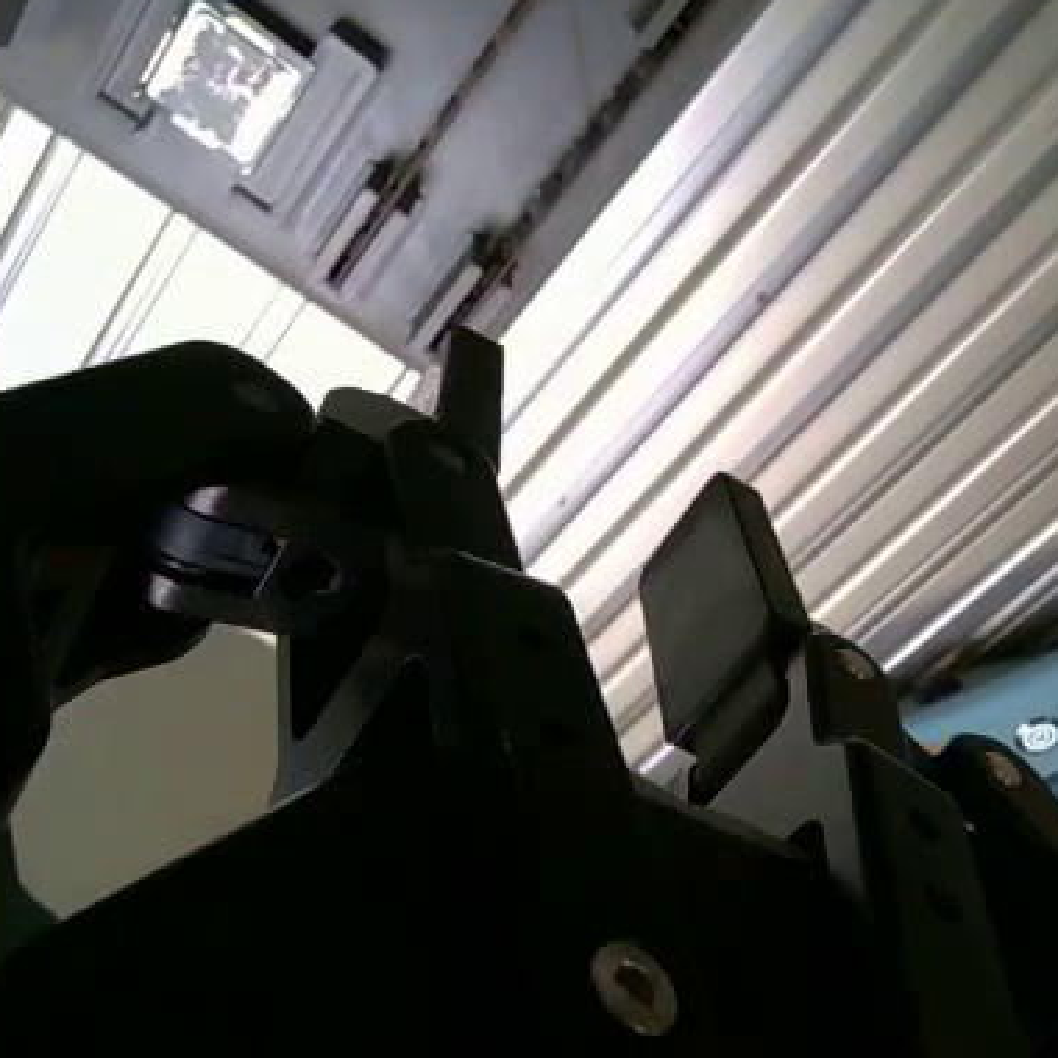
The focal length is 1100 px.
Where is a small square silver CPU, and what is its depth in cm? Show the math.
Position in the image: (226, 82)
Endpoints: (164, 41), (283, 118)
Apparent size = √((283 − 164)² + (118 − 41)²) = 142 px
True size ≈ 3.7 cm
Distance from the camera = focal length × true size ÷ apparent size = 1100 × 3.7 ÷ 142 = 28.7 cm
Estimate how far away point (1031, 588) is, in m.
0.402
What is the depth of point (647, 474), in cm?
38.1
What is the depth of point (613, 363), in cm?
36.0
